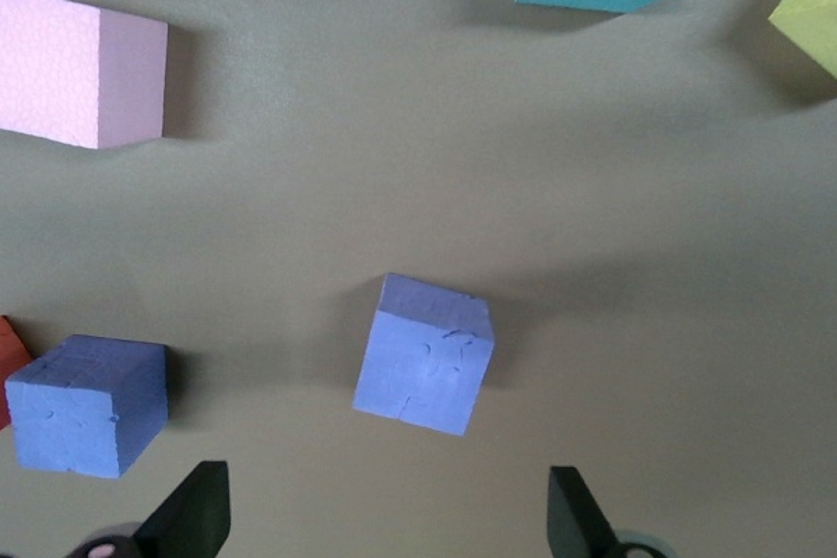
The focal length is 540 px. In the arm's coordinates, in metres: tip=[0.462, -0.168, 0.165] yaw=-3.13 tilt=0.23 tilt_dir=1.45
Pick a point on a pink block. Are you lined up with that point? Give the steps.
Pink block: pixel (66, 72)
Where the gripper would land: (409, 343)
Error right in the image ≈ -0.145 m
Error up in the image ≈ 0.130 m
Image right, in the arm's axes = (cos(yaw), sin(yaw)) = (cos(-3.13), sin(-3.13)) = (-1.000, -0.012)
Image up, in the arm's axes = (-sin(yaw), cos(yaw)) = (0.012, -1.000)
Move = error right · image right + error up · image up = -0.145 · (-1.000, -0.012) + 0.130 · (0.012, -1.000) = (0.147, -0.128) m
Target = tip + move = (0.462, -0.168) + (0.147, -0.128) = (0.609, -0.296) m
Length of the move = √(0.147² + (-0.128)²) = 0.195 m
Lined up (within 0.02 m)? 0.195 ≥ 0.02, so no
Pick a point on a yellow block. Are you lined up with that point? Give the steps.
Yellow block: pixel (820, 13)
Where the gripper would land: (409, 343)
Error right in the image ≈ 0.187 m
Error up in the image ≈ 0.149 m
Image right, in the arm's axes = (cos(yaw), sin(yaw)) = (cos(-3.13), sin(-3.13)) = (-1.000, -0.012)
Image up, in the arm's axes = (-sin(yaw), cos(yaw)) = (0.012, -1.000)
Move = error right · image right + error up · image up = 0.187 · (-1.000, -0.012) + 0.149 · (0.012, -1.000) = (-0.185, -0.151) m
Target = tip + move = (0.462, -0.168) + (-0.185, -0.151) = (0.277, -0.319) m
Length of the move = √((-0.185)² + (-0.151)²) = 0.239 m
Lined up (within 0.02 m)? 0.239 ≥ 0.02, so no
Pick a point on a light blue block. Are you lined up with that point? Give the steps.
Light blue block: pixel (429, 346)
Where the gripper would land: (409, 343)
Error right in the image ≈ 0.011 m
Error up in the image ≈ -0.002 m
Image right, in the arm's axes = (cos(yaw), sin(yaw)) = (cos(-3.13), sin(-3.13)) = (-1.000, -0.012)
Image up, in the arm's axes = (-sin(yaw), cos(yaw)) = (0.012, -1.000)
Move = error right · image right + error up · image up = 0.011 · (-1.000, -0.012) + (-0.002) · (0.012, -1.000) = (-0.011, 0.002) m
Target = tip + move = (0.462, -0.168) + (-0.011, 0.002) = (0.451, -0.166) m
Length of the move = √((-0.011)² + 0.002²) = 0.011 m
Lined up (within 0.02 m)? 0.011 < 0.02, so yes
